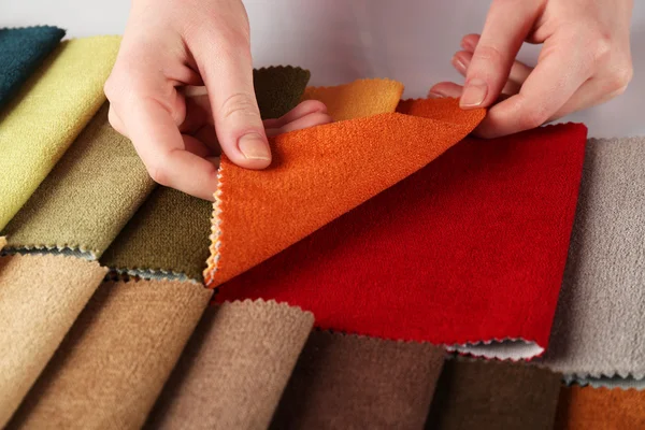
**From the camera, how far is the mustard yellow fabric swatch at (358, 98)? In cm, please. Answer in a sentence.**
I'd say 57.7 cm.

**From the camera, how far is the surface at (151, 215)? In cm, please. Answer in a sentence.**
I'd say 50.0 cm.

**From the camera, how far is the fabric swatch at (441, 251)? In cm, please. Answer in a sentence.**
I'd say 47.7 cm.

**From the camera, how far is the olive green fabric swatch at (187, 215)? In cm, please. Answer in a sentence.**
I'd say 49.3 cm.

